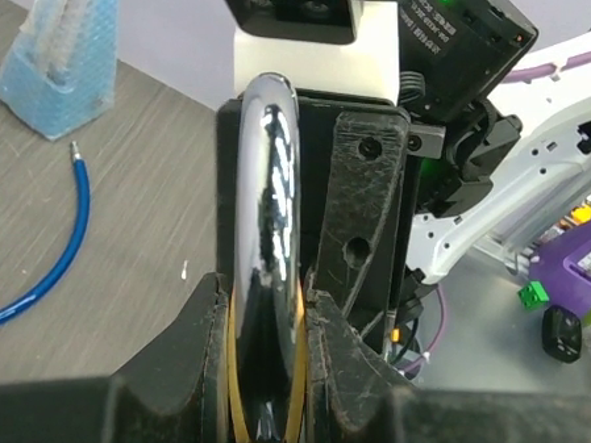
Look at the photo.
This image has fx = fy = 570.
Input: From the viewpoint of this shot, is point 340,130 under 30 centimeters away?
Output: yes
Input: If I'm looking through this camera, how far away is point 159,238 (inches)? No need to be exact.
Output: 26 inches
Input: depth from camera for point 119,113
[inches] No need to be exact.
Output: 29 inches
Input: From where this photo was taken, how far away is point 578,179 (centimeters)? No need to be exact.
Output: 84 centimeters
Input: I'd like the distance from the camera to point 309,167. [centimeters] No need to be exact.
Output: 20 centimeters
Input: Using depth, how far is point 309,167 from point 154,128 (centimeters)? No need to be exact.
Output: 60 centimeters
